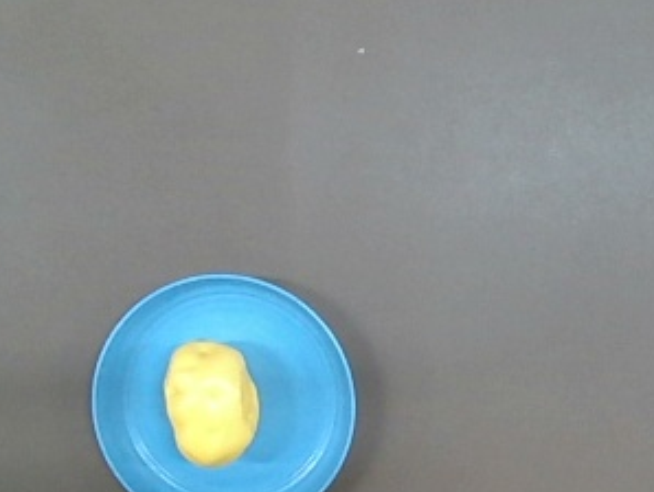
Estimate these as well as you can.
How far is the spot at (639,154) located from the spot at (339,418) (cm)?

30.2 cm

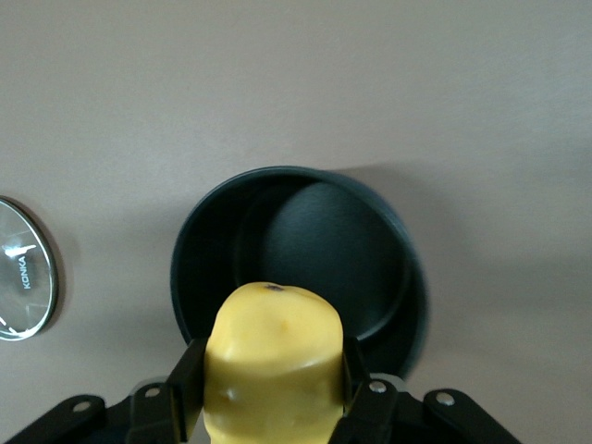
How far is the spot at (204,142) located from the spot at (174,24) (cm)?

10.7 cm

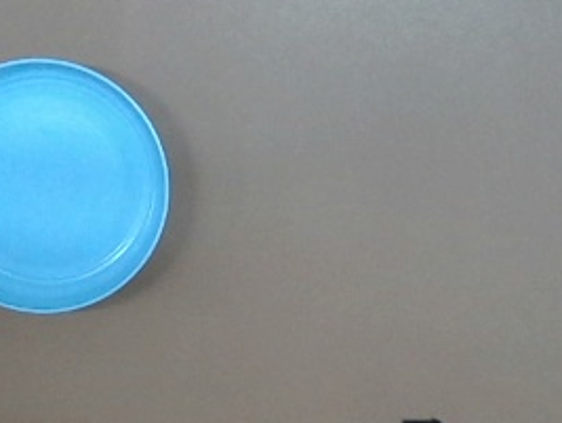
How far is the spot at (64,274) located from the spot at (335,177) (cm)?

22.8 cm

